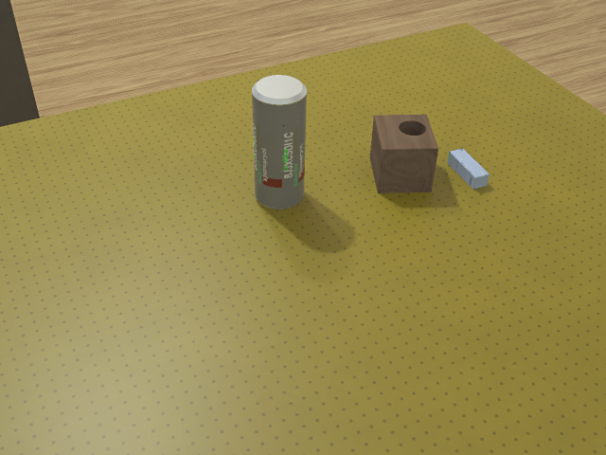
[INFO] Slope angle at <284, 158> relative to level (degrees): 90
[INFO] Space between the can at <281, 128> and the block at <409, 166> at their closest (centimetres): 8.0
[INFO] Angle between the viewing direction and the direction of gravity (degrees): 49
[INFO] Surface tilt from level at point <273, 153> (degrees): 90
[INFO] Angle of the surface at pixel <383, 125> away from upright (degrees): 89
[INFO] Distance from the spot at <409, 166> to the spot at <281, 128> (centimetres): 15.5
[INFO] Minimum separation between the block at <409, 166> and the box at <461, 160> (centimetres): 2.9
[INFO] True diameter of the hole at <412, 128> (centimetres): 3.0
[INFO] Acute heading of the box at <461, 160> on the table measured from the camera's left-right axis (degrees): 67
